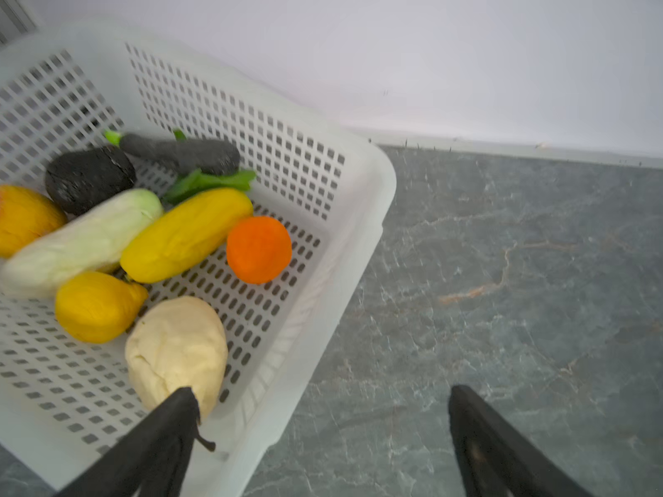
Q1. If the goal is alignment with the orange ball, is the correct sideways move for the gripper right or left?
(A) left
(B) right
A1. A

Q2. From the camera's view, to reach the orange ball, which way must the white perforated basket at 381,194 travel horizontally?
(A) right
(B) left
A2. B

Q3. Will the fingertips go beyond the orange ball if the gripper is pushed forward 70 millimetres?
(A) No
(B) Yes
A3. A

